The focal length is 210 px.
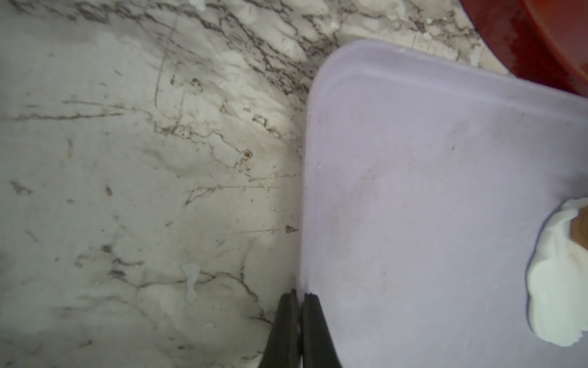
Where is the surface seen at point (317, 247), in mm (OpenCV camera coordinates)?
(10, 27, 100)

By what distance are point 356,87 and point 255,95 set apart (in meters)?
0.050

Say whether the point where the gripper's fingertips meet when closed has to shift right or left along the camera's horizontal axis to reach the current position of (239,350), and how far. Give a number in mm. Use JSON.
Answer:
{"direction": "left", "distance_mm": 27}

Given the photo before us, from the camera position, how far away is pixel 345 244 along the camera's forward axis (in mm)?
103

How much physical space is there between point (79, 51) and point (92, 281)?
0.269 ft

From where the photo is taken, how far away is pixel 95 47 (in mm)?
79

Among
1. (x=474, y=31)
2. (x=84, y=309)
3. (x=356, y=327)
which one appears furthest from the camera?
(x=474, y=31)

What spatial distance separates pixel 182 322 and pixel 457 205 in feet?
0.498

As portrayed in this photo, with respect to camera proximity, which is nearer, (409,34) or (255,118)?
(255,118)

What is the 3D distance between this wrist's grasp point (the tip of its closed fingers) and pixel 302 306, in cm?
1.0

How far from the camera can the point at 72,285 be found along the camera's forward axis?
7.9 centimetres

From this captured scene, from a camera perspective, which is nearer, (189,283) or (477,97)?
(189,283)

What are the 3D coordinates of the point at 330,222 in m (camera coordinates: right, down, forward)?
(0.017, 0.016, 0.101)

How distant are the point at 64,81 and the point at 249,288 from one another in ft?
0.345

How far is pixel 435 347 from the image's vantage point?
0.388ft

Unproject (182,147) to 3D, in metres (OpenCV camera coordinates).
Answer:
(-0.048, -0.016, 0.087)

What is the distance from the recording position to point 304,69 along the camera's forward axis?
3.94 inches

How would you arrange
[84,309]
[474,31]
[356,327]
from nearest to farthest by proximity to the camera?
1. [84,309]
2. [356,327]
3. [474,31]

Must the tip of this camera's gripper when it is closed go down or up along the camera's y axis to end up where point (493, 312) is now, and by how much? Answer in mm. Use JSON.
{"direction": "down", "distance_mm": 23}

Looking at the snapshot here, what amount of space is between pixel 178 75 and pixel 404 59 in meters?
0.107

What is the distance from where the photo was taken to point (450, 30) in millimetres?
123

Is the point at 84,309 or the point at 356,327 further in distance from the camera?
the point at 356,327

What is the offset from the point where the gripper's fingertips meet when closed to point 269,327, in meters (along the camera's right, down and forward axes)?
(-0.013, 0.012, 0.004)

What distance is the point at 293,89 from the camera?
3.89 inches

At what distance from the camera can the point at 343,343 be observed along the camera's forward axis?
0.104 metres

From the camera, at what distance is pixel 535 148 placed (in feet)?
0.442

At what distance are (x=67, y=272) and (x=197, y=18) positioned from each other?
10.7 centimetres
